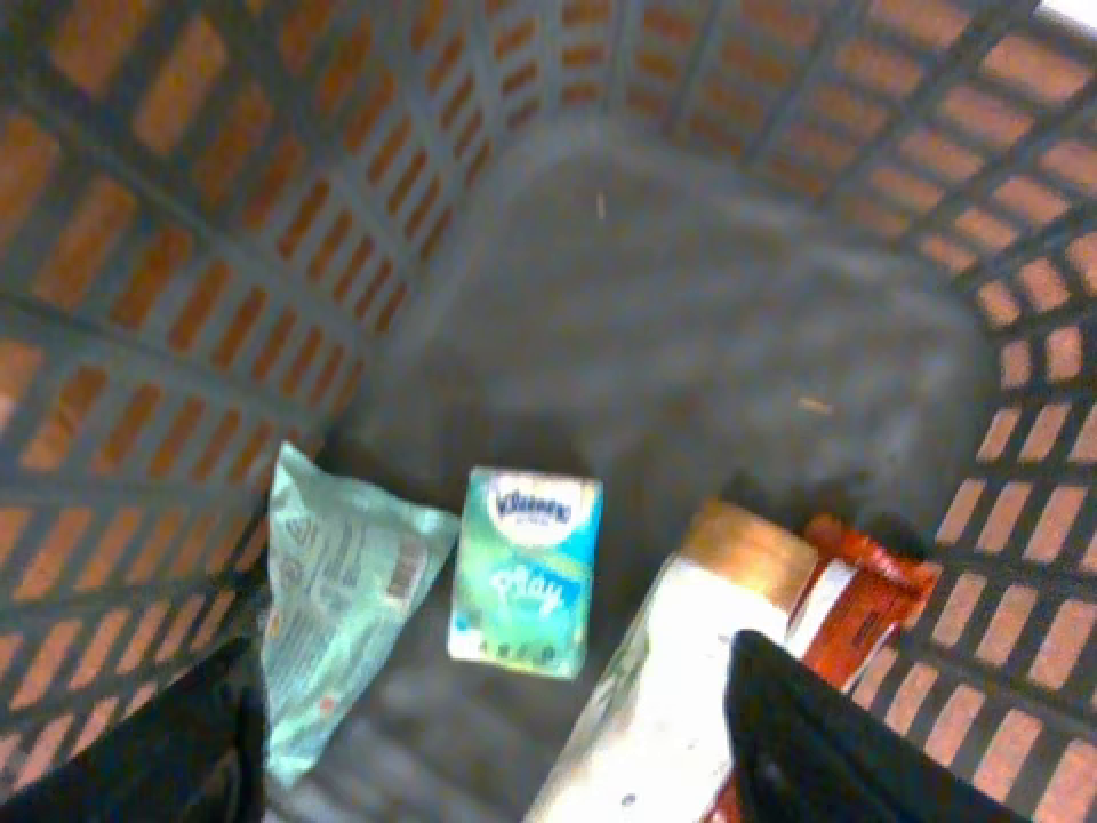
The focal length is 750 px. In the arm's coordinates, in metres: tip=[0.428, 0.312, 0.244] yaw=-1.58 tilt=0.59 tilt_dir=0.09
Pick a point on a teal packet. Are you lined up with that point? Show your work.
Teal packet: pixel (531, 513)
Going straight down, the gripper lands at: (530, 567)
Offset right in the picture: about 0.001 m
Offset up in the picture: about 0.021 m
Picture right, in the arm's axes = (cos(yaw), sin(yaw)) = (cos(-1.58), sin(-1.58)) = (-0.009, -1.000)
Picture up, in the arm's axes = (-sin(yaw), cos(yaw)) = (1.000, -0.009)
Move = offset right * picture right + offset up * picture up = 0.001 * (-0.009, -1.000) + 0.021 * (1.000, -0.009) = (0.021, -0.001) m
New position = tip + move = (0.428, 0.312) + (0.021, -0.001) = (0.449, 0.311) m
Distance to move = sqrt(0.021^2 + (-0.001)^2) = 0.021 m
Lined up (within 0.02 m)? 0.021 >= 0.02, so no
